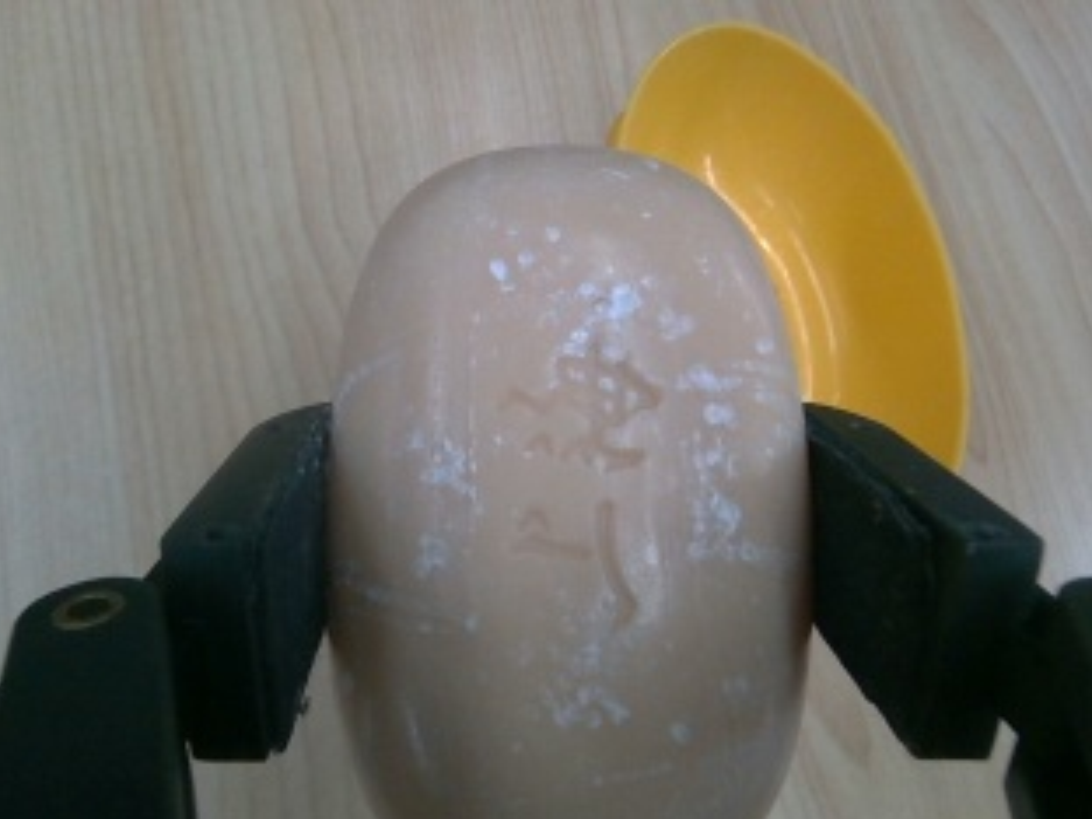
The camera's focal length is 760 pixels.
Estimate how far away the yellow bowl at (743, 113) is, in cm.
17.2
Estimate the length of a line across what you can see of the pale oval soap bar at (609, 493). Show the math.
Real size ≈ 5.1 cm
Edge pixels: (330, 493), (806, 493)
Size in pixels = 806 - 330 = 476 px
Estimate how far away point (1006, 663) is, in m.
0.067
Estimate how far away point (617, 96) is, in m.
0.232
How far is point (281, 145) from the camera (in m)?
0.213
